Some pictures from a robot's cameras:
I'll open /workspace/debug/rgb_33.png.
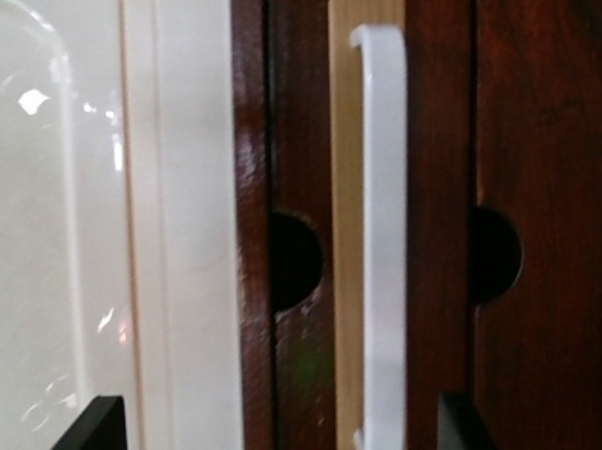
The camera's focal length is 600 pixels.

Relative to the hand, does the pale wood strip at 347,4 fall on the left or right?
Right.
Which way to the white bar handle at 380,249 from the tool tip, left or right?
Right.
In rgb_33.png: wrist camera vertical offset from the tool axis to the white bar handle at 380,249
Up by 2.4 cm.
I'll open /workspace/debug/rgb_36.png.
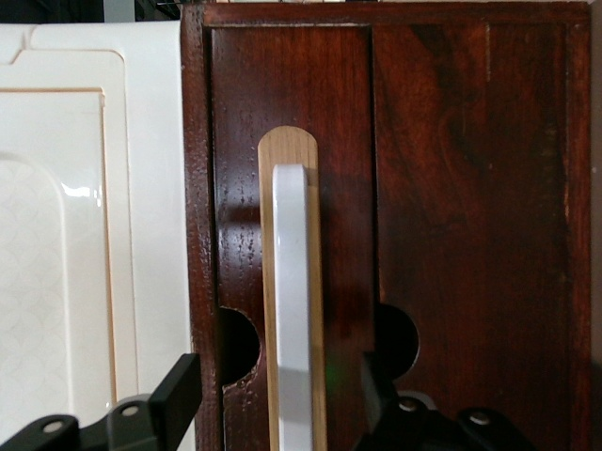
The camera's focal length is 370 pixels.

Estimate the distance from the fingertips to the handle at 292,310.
~2.3 cm.
